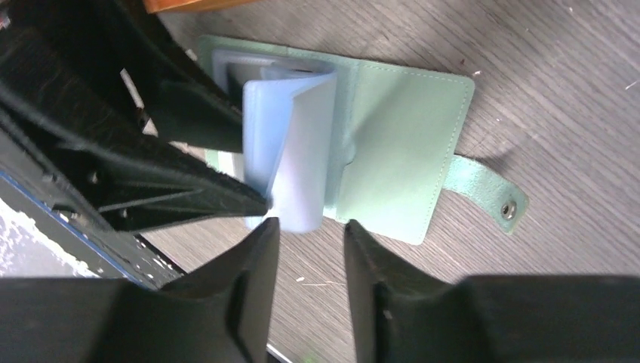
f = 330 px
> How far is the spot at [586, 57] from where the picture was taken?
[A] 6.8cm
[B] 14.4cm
[B]
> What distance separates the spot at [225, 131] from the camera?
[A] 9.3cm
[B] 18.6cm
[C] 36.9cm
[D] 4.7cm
[B]
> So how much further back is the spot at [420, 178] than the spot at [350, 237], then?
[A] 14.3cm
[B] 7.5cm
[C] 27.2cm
[B]
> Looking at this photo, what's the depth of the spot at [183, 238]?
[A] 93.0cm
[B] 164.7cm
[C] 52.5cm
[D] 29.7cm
[D]
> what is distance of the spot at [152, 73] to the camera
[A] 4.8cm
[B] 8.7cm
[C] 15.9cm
[C]
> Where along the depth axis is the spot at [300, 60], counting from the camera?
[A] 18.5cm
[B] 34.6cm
[A]
